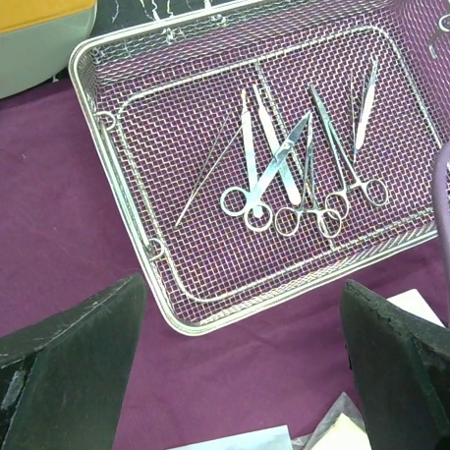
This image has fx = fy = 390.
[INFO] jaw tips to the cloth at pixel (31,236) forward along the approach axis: 137 mm
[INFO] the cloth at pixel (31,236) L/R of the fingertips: left
